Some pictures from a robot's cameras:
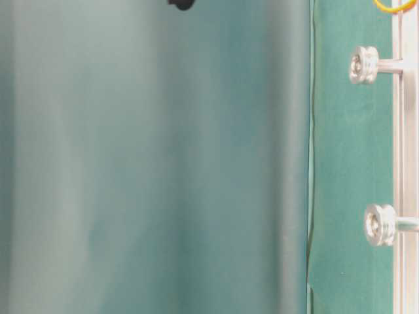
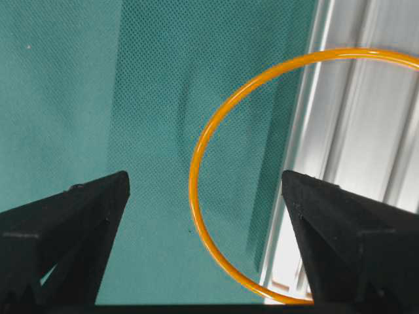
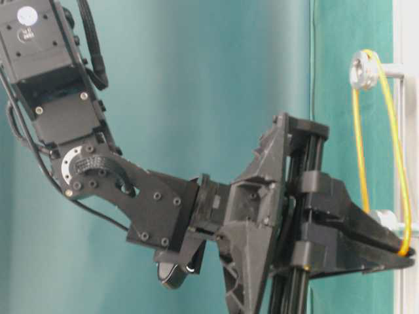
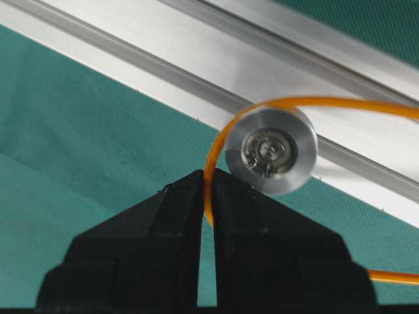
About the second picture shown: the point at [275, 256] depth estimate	0.208 metres
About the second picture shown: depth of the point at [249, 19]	0.204 metres
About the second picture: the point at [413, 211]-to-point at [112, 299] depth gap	0.059 metres
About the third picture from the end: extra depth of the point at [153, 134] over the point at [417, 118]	0.038 metres
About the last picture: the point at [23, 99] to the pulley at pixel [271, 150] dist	0.169 metres
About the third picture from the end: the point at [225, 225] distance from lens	0.235 metres
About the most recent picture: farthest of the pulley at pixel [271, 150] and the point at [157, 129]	the point at [157, 129]
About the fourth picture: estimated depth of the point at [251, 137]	0.156 metres
